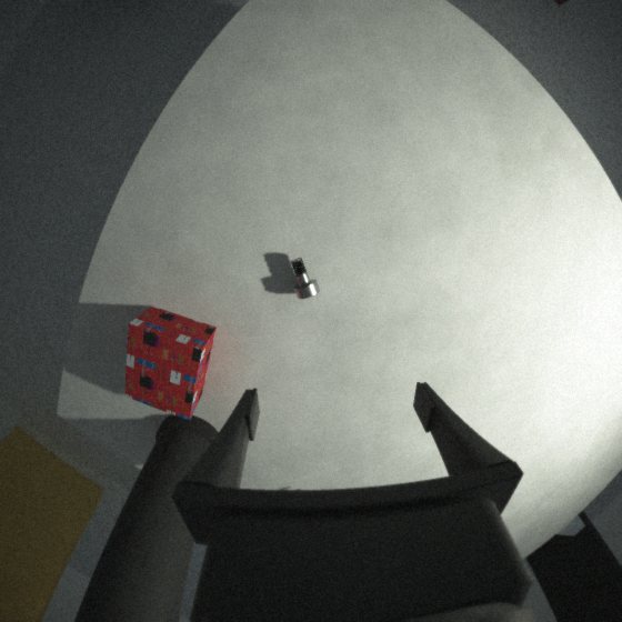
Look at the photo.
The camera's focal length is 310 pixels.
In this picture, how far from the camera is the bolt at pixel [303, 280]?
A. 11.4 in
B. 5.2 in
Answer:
A.
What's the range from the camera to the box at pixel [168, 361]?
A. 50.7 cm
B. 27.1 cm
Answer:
B.
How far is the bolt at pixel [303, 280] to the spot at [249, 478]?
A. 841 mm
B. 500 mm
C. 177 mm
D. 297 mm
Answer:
D.
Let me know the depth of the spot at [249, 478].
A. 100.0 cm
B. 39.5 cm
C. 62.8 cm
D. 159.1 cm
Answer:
B.
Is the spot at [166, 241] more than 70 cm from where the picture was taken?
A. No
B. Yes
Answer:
A.
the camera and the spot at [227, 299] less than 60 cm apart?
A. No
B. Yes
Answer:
B.
